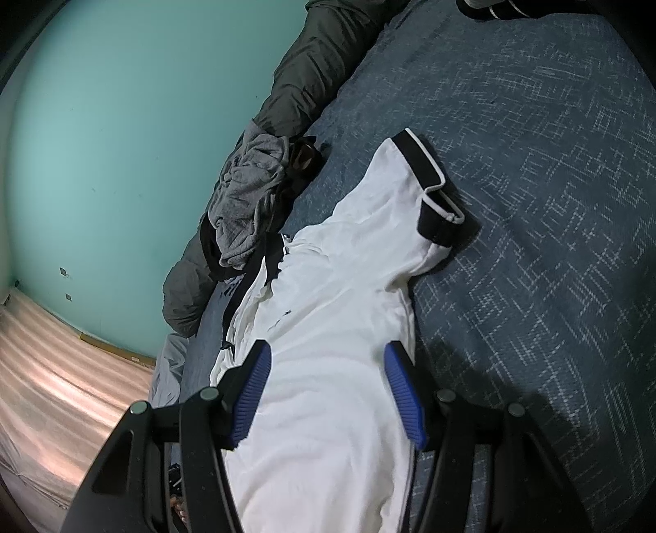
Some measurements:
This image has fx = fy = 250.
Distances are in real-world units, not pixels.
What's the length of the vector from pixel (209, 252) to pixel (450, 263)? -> About 85.7 centimetres, straight-line.
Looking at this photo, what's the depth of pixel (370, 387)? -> The depth is 14.3 centimetres.
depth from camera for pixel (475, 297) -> Maybe 11.2 centimetres.
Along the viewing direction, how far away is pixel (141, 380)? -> Close to 152.2 centimetres.
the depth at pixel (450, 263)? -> The depth is 13.4 centimetres.
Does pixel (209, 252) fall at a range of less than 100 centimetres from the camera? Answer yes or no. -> Yes.
